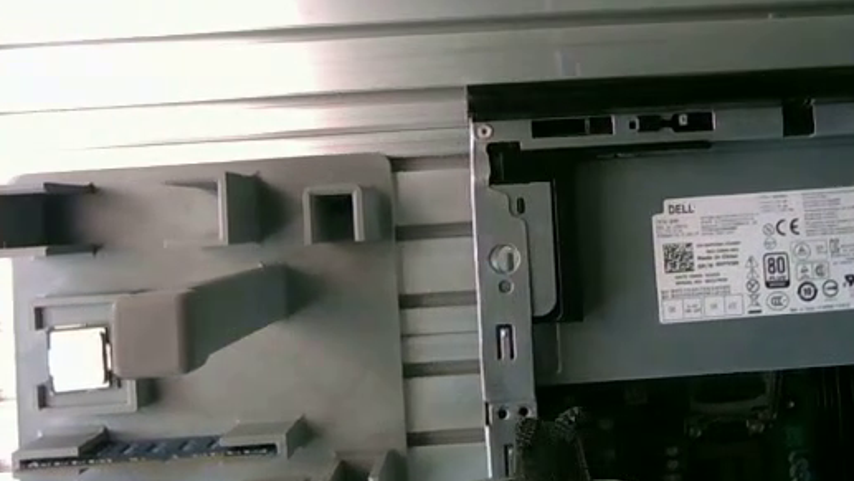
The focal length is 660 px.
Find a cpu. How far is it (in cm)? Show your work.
Position in the image: (76, 359)
Opposite edges: (75, 325), (82, 391)
Apparent span = √((82 - 75)² + (391 - 325)²) = 66 px
True span ≈ 3.6 cm
Depth = focal length × true span / apparent span = 660 × 3.6 / 66 = 36.0 cm
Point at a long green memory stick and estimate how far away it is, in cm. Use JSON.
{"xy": [144, 450], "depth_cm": 35.5}
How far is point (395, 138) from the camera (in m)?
0.385
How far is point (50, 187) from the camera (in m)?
0.342
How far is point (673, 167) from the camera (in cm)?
22.7
